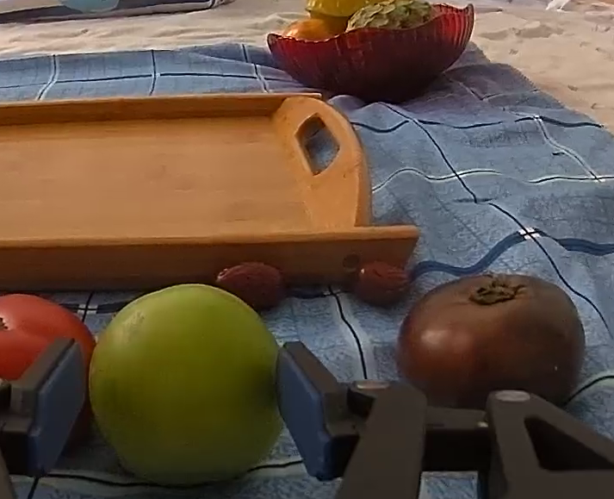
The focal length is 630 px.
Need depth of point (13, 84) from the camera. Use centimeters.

Approximately 60.7 cm

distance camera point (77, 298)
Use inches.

Approximately 10.7 in

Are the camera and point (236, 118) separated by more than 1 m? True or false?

False

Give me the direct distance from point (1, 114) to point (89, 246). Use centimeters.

Approximately 27.2 cm

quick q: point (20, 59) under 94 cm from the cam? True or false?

True

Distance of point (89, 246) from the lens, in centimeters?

Approximately 26.4 cm

